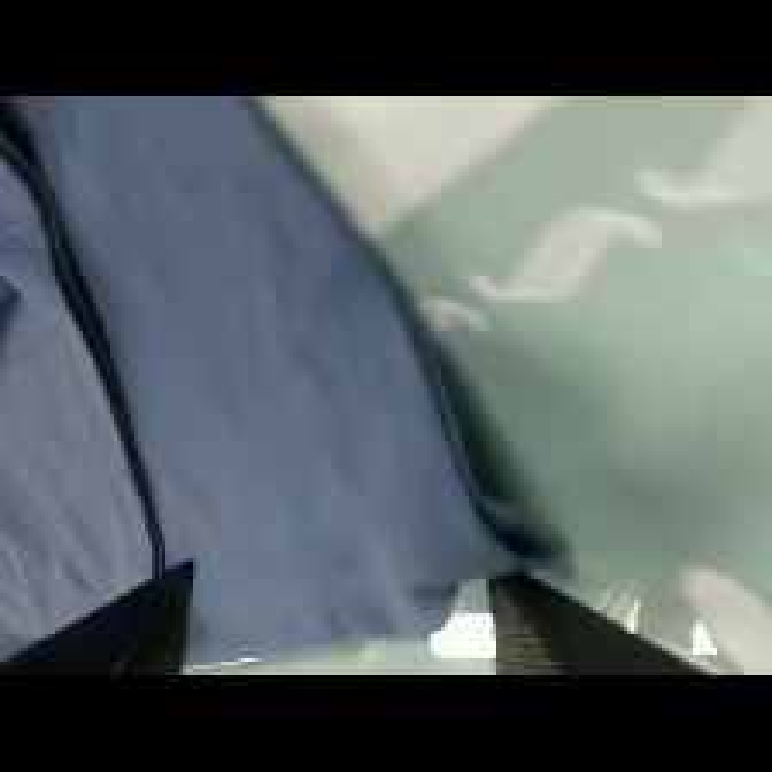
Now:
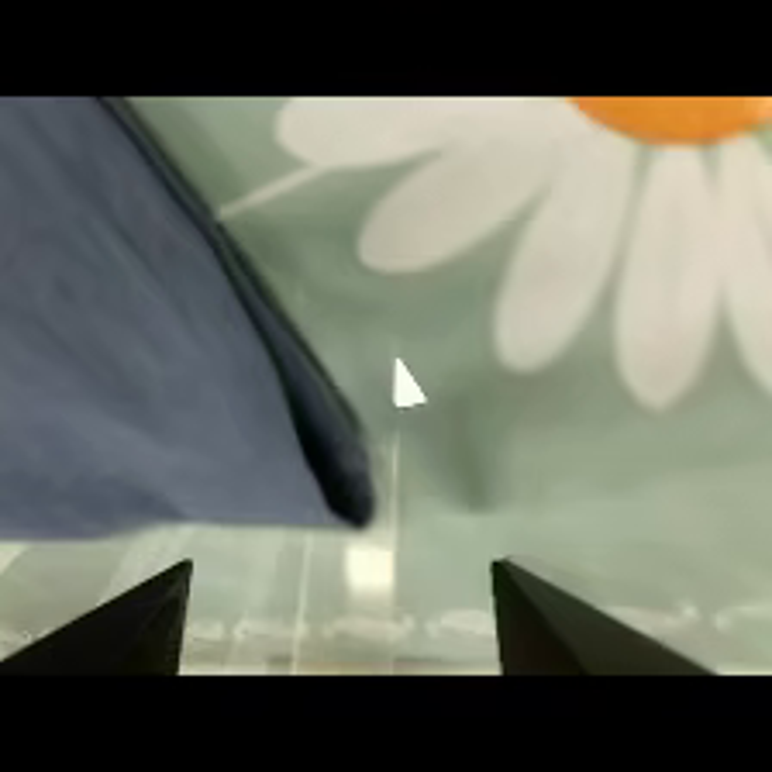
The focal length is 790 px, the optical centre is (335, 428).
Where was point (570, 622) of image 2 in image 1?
on the gripper
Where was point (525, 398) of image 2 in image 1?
out of view
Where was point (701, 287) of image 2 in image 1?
out of view
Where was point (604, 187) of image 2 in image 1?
out of view
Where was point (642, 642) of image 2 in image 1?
on the gripper
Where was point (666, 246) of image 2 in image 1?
out of view
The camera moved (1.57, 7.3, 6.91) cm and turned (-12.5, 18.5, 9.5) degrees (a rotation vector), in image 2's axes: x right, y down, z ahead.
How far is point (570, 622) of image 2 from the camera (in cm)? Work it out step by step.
Match in image 1: it moves with the camera, so can't triangulate
Depth by eye ≈ 15.5 cm
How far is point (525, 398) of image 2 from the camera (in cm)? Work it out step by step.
Match in image 1: out of view, so can't triangulate
Depth by eye ≈ 17.3 cm
